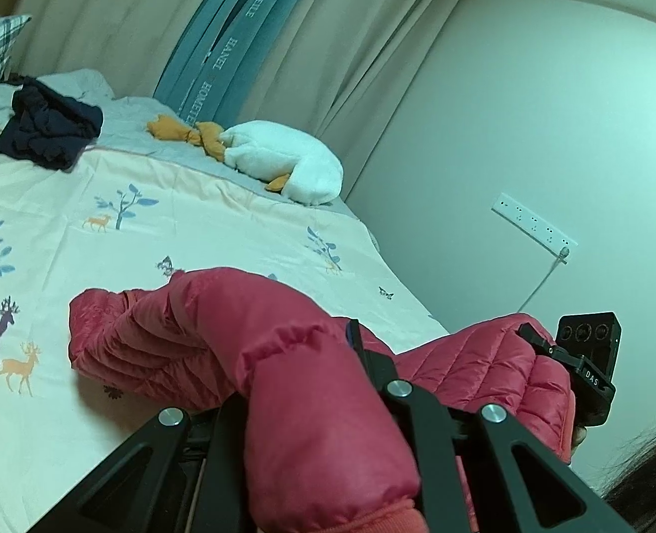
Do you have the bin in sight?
no
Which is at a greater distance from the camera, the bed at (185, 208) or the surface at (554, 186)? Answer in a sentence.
The surface at (554, 186) is further away.
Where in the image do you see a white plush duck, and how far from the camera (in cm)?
(285, 166), 98 centimeters
